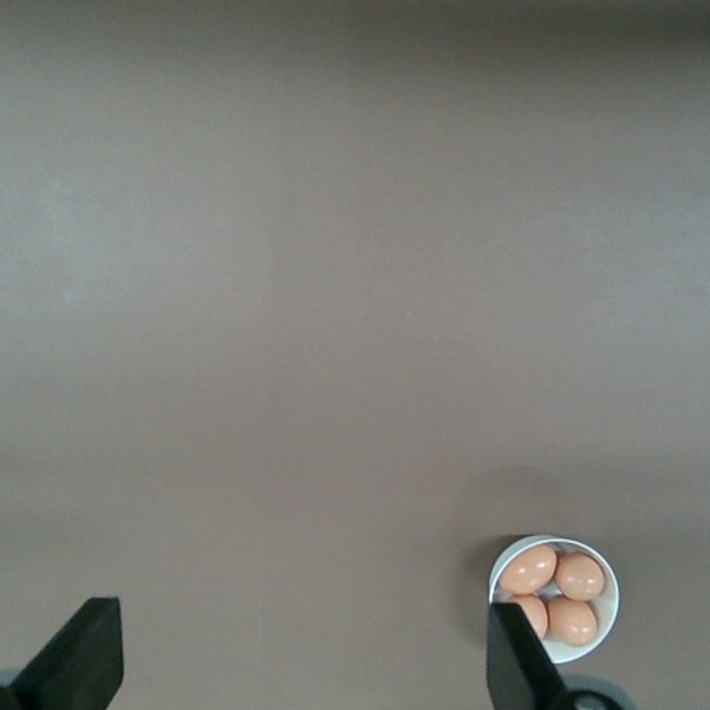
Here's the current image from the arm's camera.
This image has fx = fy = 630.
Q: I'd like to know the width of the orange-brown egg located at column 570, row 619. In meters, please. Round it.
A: About 0.04 meters.
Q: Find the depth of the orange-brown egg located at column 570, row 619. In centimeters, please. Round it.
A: About 56 centimeters.
